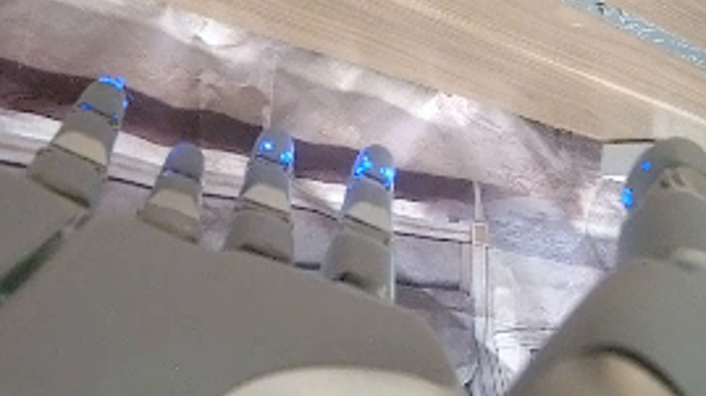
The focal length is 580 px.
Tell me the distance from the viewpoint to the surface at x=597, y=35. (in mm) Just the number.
432

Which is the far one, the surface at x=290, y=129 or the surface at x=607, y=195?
surface at x=607, y=195

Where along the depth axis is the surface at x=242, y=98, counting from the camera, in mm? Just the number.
520

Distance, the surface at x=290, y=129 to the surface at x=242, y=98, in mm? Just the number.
54

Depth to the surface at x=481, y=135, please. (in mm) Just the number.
717

